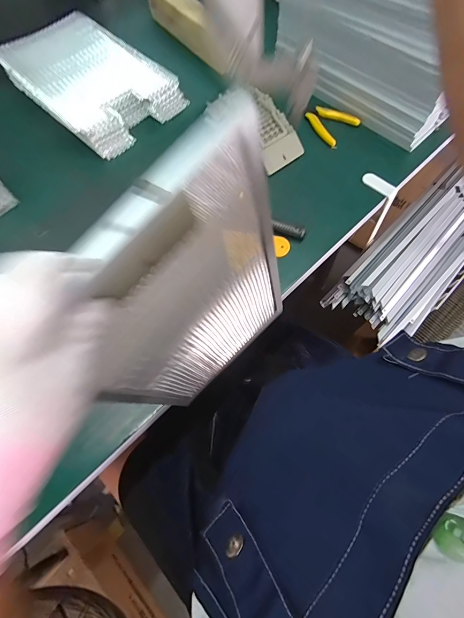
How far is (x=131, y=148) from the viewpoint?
24.59 inches

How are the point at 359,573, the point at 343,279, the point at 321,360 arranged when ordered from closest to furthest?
the point at 359,573 → the point at 321,360 → the point at 343,279

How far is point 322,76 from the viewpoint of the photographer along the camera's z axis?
1.987 ft

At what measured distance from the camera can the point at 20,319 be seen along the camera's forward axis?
0.13 m

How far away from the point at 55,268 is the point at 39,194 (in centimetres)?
55.4

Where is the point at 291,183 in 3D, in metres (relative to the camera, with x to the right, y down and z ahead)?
(0.112, -0.229, 0.574)

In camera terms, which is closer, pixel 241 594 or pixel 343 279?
pixel 241 594

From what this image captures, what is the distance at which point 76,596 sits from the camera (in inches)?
26.98

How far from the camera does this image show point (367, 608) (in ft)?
0.45

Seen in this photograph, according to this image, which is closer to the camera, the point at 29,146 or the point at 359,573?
the point at 359,573

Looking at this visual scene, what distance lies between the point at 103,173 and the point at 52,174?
92 millimetres

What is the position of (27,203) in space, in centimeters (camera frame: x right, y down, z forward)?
(-36.1, -18.6, 59.0)

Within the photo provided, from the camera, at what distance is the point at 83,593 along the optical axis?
2.291ft

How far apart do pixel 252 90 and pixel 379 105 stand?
47.0 centimetres

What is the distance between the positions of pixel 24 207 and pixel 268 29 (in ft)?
1.85

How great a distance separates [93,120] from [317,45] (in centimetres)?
42.5

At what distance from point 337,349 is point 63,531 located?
89.4cm

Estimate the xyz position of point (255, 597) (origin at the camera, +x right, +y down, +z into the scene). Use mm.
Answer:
(14, 159, 166)

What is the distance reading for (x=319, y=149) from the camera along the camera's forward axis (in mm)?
592

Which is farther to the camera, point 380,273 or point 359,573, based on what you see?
point 380,273

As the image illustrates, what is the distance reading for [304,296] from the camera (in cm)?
111.2

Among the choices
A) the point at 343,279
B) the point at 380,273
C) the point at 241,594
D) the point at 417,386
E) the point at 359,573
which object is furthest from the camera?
the point at 343,279

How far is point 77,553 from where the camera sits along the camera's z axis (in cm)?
84.6
